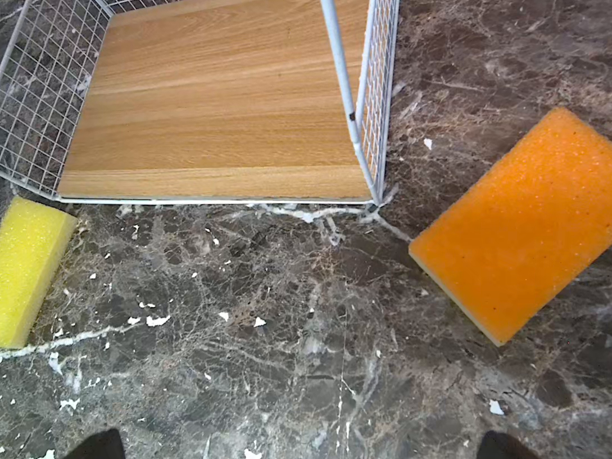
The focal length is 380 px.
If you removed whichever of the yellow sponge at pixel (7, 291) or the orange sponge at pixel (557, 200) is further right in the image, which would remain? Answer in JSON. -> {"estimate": "the yellow sponge"}
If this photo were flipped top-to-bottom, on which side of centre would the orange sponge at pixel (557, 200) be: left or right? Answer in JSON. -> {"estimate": "right"}
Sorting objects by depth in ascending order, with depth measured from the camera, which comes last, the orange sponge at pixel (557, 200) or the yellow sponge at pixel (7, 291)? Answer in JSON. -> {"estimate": "the yellow sponge"}
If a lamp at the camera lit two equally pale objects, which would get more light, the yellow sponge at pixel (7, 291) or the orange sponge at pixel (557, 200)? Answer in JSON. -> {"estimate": "the orange sponge"}
